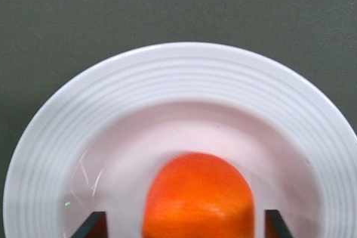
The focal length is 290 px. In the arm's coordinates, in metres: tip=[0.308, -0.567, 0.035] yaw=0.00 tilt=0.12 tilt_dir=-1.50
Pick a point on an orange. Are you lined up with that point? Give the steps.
Orange: pixel (197, 217)
Where the gripper would land: (186, 231)
Gap right in the image ≈ 0.007 m
Gap up in the image ≈ 0.023 m
Image right, in the arm's axes = (cos(yaw), sin(yaw)) = (cos(0.00), sin(0.00)) = (1.000, 0.000)
Image up, in the arm's axes = (-sin(yaw), cos(yaw)) = (0.000, 1.000)
Move = gap right × image right + gap up × image up = 0.007 × (1.000, 0.000) + 0.023 × (0.000, 1.000) = (0.007, 0.023) m
Goal = tip + move = (0.308, -0.567) + (0.007, 0.023) = (0.315, -0.544) m
Distance to move = √(0.007² + 0.023²) = 0.024 m
Lined up (within 0.02 m)? 0.024 ≥ 0.02, so no
